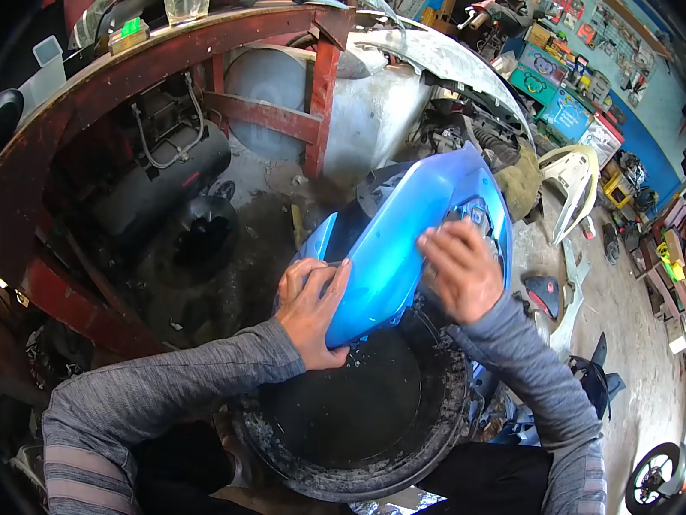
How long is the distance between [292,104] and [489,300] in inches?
32.58

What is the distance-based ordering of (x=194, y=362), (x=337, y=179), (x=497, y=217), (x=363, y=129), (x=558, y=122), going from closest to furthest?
(x=194, y=362), (x=497, y=217), (x=363, y=129), (x=337, y=179), (x=558, y=122)

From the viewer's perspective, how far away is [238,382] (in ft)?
0.77

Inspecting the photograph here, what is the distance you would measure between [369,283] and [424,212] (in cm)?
11.6

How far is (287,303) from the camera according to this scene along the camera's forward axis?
0.982 ft

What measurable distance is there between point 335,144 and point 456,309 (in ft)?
2.44

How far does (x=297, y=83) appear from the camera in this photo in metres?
0.70

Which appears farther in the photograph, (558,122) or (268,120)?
(558,122)

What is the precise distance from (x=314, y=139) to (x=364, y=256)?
1.873 ft

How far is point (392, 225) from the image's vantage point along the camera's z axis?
12.69 inches

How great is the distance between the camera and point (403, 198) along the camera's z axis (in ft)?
1.07

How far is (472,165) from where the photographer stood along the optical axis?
0.37 metres

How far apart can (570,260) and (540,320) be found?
1.625 feet

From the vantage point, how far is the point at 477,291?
0.25 meters

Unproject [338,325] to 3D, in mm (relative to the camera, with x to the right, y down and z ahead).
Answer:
(-5, 84, 318)

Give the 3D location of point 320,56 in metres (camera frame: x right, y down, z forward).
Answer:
(-0.060, -0.516, 0.531)

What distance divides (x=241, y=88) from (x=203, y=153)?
335 millimetres

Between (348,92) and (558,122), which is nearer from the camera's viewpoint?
(348,92)

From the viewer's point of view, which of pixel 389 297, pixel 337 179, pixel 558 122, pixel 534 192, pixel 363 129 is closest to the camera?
pixel 389 297

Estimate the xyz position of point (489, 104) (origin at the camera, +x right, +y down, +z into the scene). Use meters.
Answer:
(0.484, -0.520, 0.676)

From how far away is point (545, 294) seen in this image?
0.83 m

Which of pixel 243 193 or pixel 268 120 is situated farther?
pixel 243 193

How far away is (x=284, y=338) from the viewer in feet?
0.90
